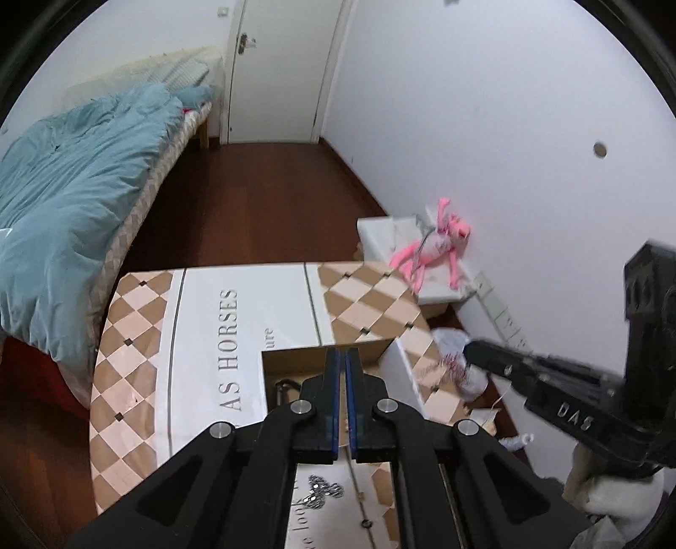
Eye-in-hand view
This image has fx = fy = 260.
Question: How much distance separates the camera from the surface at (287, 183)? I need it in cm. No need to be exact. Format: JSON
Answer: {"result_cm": 158}

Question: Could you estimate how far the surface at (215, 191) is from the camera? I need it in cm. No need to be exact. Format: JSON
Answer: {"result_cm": 137}

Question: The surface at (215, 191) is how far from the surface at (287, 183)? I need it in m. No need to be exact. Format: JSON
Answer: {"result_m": 0.47}

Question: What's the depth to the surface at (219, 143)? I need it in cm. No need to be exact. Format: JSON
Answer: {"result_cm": 190}

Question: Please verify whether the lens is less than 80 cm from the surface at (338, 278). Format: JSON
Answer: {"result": true}

